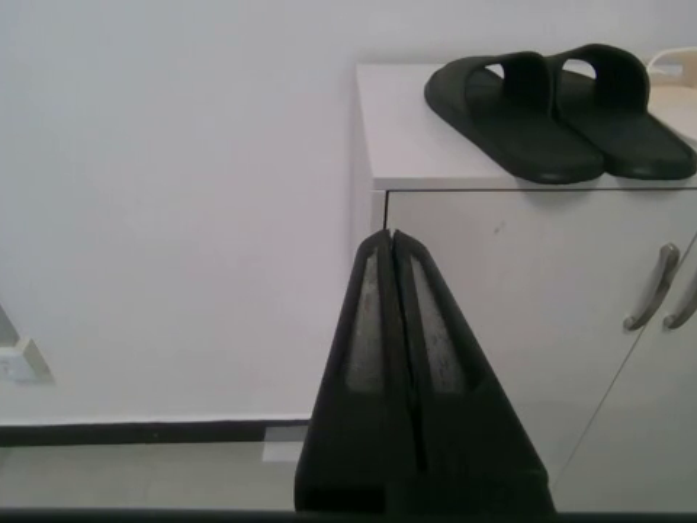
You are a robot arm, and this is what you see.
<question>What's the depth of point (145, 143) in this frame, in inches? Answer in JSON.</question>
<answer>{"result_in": 22.0}</answer>
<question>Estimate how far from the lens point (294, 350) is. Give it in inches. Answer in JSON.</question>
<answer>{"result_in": 30.5}</answer>
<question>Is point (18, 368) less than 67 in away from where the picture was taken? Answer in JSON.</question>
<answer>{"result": true}</answer>
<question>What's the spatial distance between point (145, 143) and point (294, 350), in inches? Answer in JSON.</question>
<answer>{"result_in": 15.3}</answer>
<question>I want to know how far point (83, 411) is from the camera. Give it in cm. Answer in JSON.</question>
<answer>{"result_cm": 84.5}</answer>
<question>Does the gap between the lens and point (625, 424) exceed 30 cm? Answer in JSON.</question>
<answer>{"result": true}</answer>
